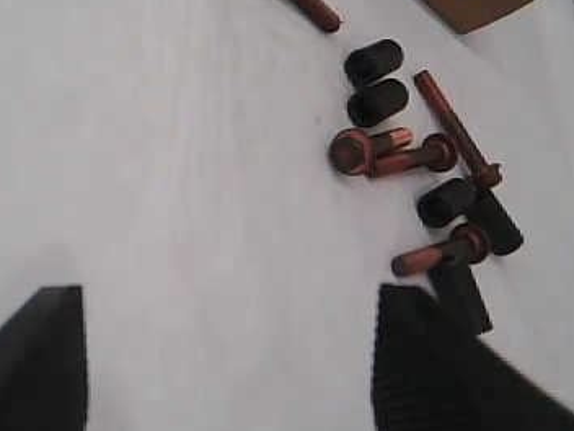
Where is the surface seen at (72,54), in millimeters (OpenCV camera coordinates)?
(-68, -51, 249)

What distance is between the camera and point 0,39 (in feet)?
0.75

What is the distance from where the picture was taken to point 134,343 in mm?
234

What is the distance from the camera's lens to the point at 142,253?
0.809 ft

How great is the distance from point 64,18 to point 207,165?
0.234 feet

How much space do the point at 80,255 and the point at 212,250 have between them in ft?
0.18

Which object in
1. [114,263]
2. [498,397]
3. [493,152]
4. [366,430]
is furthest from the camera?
[493,152]

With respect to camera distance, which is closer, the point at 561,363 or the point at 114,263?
the point at 114,263

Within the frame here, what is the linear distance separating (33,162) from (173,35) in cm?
9.1

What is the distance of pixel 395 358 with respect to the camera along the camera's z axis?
0.364 ft

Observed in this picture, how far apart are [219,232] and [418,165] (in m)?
0.15

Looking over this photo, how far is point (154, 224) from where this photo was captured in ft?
0.83

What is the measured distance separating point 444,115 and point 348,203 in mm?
126

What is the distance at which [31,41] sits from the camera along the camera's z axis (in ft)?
0.78

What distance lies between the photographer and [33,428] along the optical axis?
9.2 cm

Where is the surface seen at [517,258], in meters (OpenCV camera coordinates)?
(0.128, 0.023, 0.467)

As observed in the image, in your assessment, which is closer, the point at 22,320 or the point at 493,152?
the point at 22,320

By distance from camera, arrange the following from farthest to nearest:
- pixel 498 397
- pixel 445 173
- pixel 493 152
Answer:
pixel 493 152 → pixel 445 173 → pixel 498 397

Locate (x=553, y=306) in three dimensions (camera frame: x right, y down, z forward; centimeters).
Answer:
(15.0, 5.0, 48.3)

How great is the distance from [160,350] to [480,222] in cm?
24.0

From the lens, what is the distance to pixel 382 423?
120 mm

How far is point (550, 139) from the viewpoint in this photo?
58.6cm
